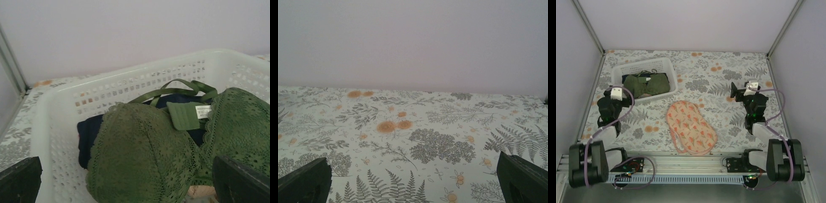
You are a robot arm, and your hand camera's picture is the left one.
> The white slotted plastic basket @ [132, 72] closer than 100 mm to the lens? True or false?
False
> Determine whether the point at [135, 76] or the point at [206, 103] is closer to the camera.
point at [206, 103]
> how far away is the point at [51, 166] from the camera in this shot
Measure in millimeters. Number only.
172
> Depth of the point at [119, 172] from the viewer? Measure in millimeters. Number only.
175
